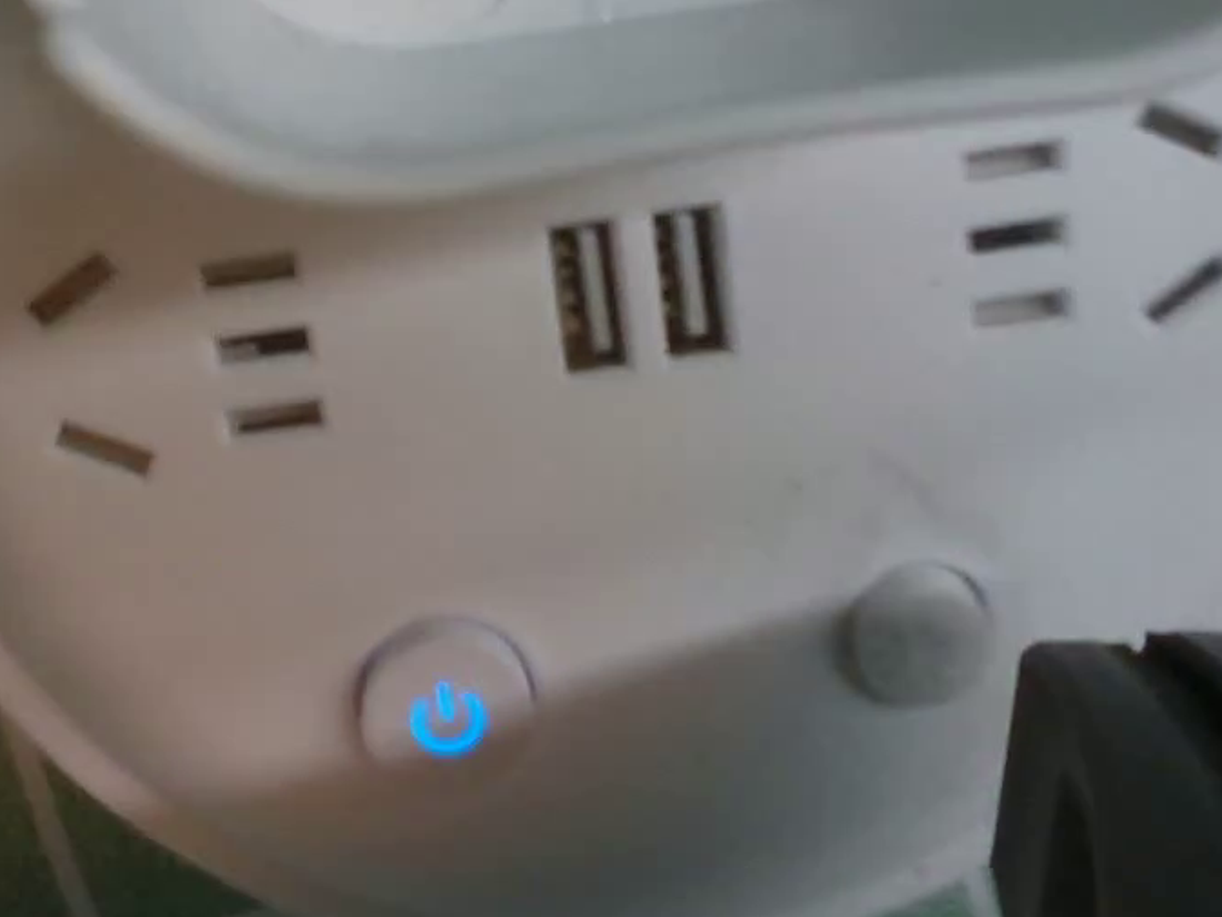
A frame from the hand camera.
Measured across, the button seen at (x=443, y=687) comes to 0.6 inches.
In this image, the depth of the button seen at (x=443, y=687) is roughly 5.5 inches.
